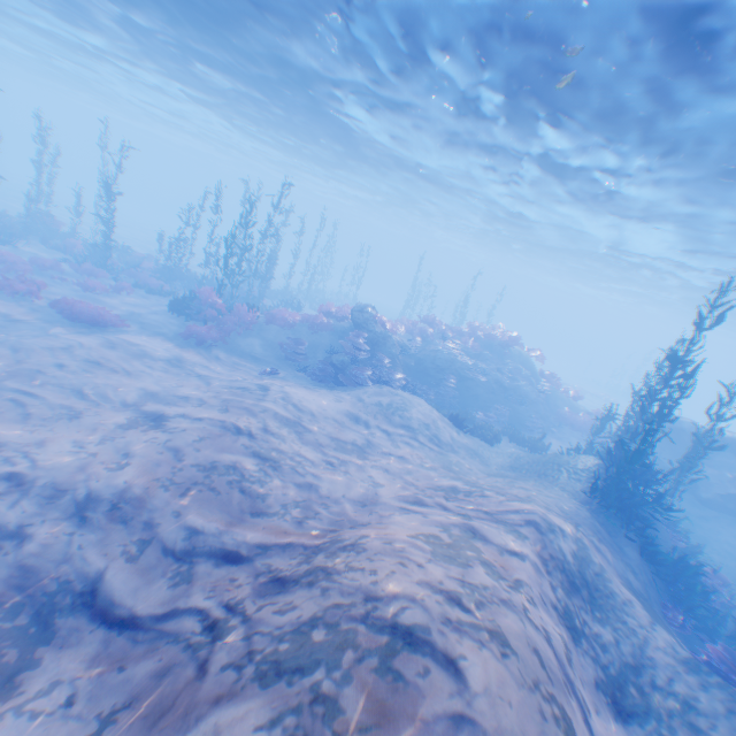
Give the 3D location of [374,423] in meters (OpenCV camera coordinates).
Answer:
(0.22, 1.95, 12.84)

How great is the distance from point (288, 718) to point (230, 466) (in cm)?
526

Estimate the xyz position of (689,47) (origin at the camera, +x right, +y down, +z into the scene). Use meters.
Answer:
(7.18, -7.15, 8.22)

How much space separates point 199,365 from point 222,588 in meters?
11.1

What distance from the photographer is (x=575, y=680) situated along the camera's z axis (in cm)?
471

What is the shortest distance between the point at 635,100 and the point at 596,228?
15.8 metres

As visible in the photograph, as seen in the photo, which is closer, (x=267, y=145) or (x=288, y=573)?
(x=288, y=573)

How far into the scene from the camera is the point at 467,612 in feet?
12.6

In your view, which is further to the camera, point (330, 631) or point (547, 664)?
point (547, 664)

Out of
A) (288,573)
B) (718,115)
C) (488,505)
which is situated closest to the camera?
(288,573)

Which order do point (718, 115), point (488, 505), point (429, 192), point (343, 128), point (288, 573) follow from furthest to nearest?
point (429, 192) > point (343, 128) > point (718, 115) > point (488, 505) > point (288, 573)

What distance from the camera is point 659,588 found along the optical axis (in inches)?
396

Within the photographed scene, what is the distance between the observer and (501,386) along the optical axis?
21906 mm

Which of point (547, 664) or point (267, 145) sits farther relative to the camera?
point (267, 145)

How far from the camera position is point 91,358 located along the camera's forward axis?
11867 mm

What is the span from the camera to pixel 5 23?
26.9m

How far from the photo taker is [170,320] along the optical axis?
17359 millimetres

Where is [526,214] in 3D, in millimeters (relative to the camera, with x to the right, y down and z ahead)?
(11749, -11407, 27344)

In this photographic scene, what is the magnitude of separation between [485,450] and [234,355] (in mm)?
11790

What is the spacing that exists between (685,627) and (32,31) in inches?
1878

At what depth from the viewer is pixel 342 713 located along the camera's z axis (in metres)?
2.82

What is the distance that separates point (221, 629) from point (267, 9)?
17.7 meters

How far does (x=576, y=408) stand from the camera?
24.6 metres
